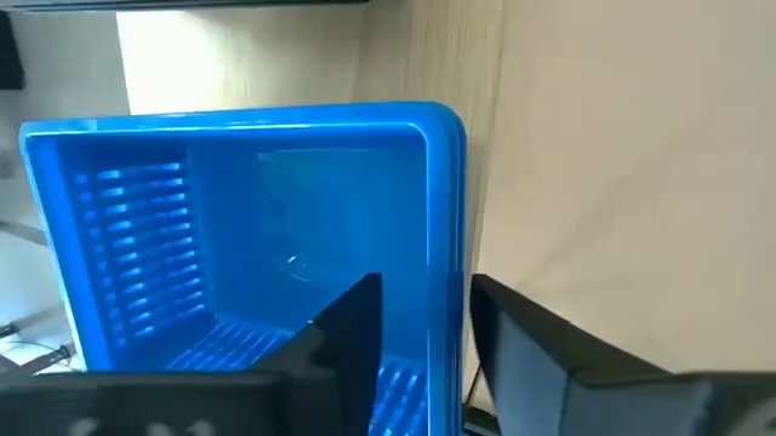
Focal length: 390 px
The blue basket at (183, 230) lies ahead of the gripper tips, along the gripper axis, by 4in.
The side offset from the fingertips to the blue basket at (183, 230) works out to 5in left.
